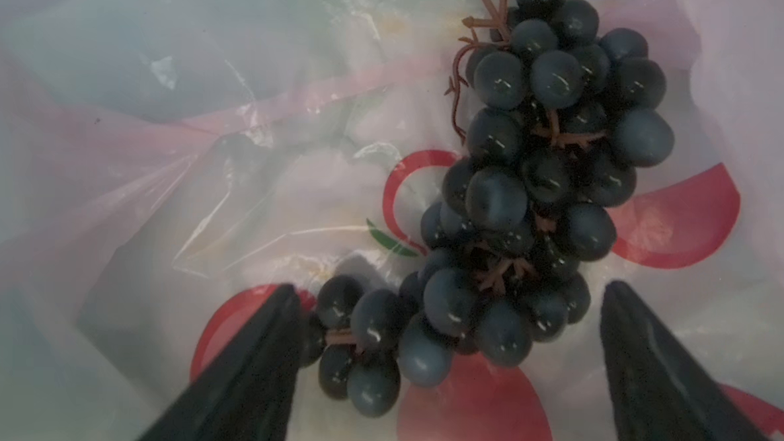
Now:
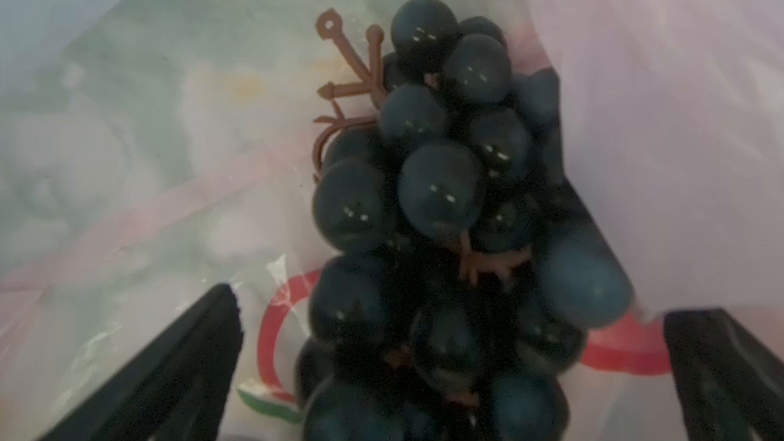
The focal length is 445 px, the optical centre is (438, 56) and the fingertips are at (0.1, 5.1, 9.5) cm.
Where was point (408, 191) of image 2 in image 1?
[537, 75]
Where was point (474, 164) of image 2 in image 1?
[579, 69]
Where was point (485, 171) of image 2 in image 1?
[584, 77]
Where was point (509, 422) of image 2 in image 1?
[580, 232]
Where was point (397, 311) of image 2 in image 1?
[518, 147]
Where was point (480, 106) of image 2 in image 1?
[578, 41]
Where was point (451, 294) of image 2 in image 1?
[549, 149]
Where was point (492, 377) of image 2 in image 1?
[570, 204]
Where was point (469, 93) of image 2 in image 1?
[572, 32]
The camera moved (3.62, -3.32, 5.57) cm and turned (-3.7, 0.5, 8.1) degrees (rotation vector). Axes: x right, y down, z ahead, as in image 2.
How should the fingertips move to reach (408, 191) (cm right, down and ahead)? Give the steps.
Match in image 1: (537, 75)
Lens distortion: small
Corrected for the turn = (537, 75) rotated by (3.7, -0.5, -8.1) degrees = (533, 32)
Disparity in y = 32 - 191 = -159 px
Pixels from centre = 32 - 56 = -24 px
Depth = (focal length × move down - pixels from centre × move ahead) / disparity = (445 × (-3.32) - (-24) × 5.57) / (-159) = (-1477.4 - (-133.68)) / (-159) = -1343.72 / (-159) = 8.5 cm
Right of the camera ≈ -0.6 cm
Down from the camera ≈ 2.4 cm
Offset = (right, down, depth) - fingertips = (-0.6, 2.4, 8.5) - (0.1, 5.1, 9.5) = (-0.7, -2.7, -1.0) cm
Between the fingers? no
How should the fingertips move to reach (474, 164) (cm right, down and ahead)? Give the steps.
Match in image 1: (579, 69)
Lens distortion: small
Corrected for the turn = (579, 69) rotated by (3.7, -0.5, -8.1) degrees = (573, 21)
Disparity in y = 21 - 164 = -143 px
Pixels from centre = 21 - 56 = -35 px
Depth = (focal length × move down - pixels from centre × move ahead) / disparity = (445 × (-3.32) - (-35) × 5.57) / (-143) = (-1477.4 - (-194.95)) / (-143) = -1282.45 / (-143) = 9.0 cm
Right of the camera ≈ 0.7 cm
Down from the camera ≈ 2.0 cm
Offset = (right, down, depth) - fingertips = (0.7, 2.0, 9.0) - (0.1, 5.1, 9.5) = (0.6, -3.1, -0.5) cm
Between the fingers? no
